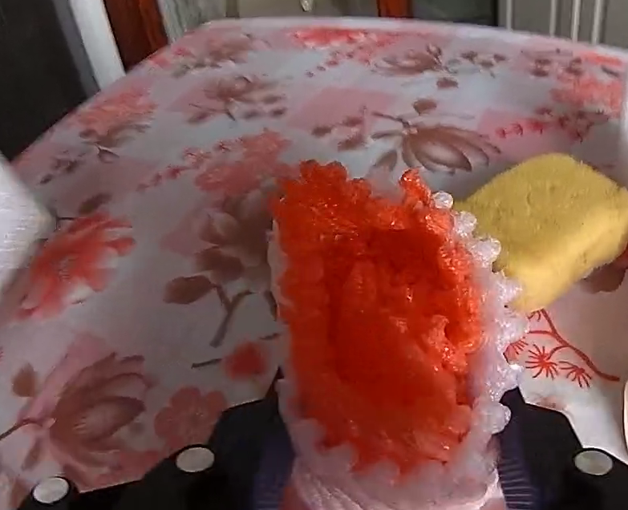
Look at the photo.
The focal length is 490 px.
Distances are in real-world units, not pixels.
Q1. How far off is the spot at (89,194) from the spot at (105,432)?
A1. 17 centimeters

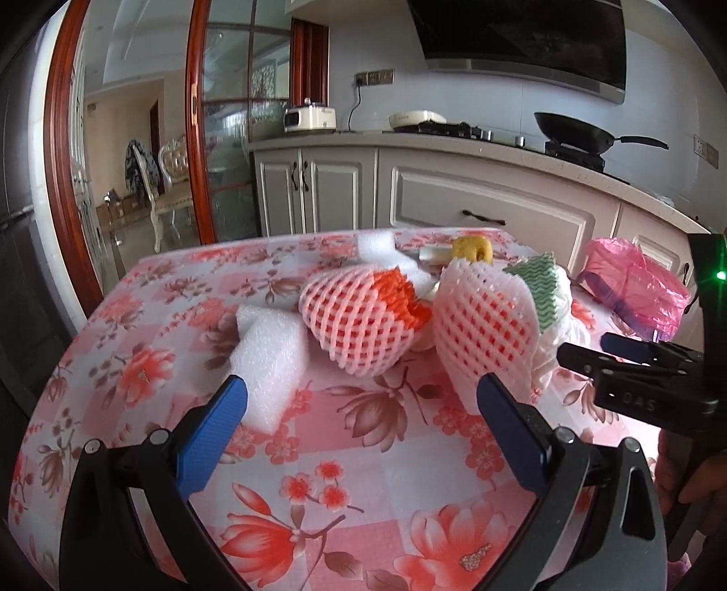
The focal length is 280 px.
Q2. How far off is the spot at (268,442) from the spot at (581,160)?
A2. 101 centimeters

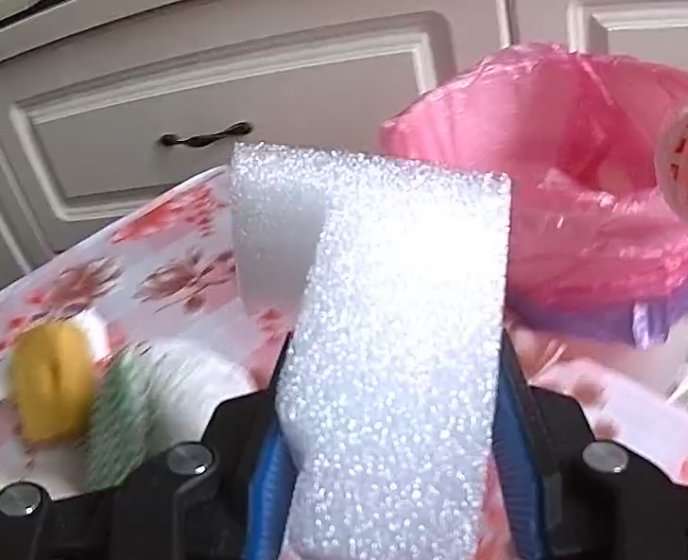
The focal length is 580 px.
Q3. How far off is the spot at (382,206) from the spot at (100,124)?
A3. 70 centimeters

